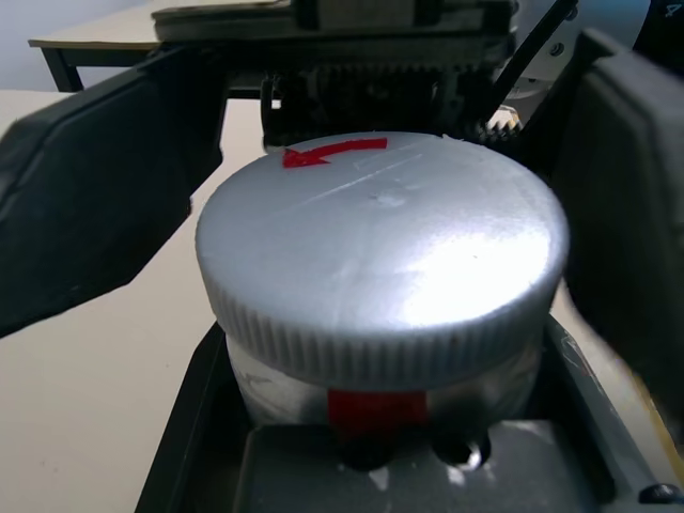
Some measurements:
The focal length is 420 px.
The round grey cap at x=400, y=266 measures 5.5 cm across.
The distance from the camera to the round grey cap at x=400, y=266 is 6.2 cm.
